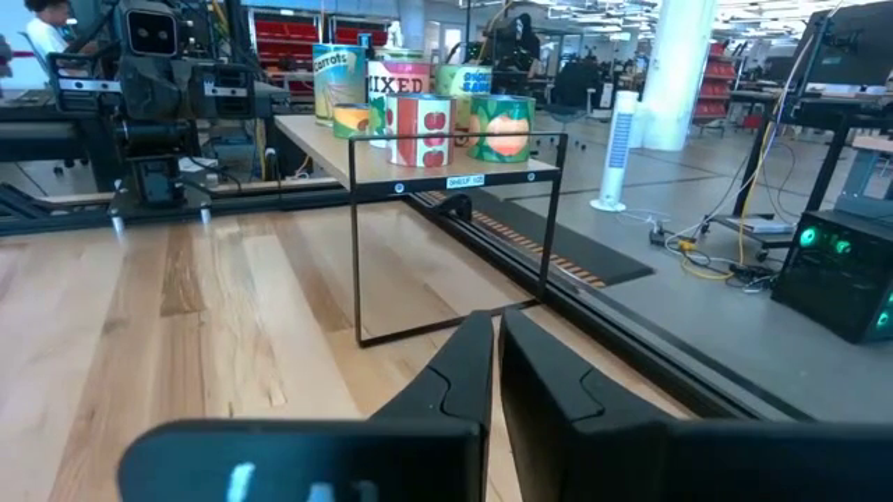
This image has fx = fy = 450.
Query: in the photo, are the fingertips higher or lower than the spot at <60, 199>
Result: lower
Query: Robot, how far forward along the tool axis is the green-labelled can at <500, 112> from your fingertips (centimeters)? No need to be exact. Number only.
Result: 35
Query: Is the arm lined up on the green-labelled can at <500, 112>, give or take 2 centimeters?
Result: no
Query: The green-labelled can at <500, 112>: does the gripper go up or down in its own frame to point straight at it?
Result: up
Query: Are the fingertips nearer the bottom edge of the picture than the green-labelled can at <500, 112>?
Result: yes
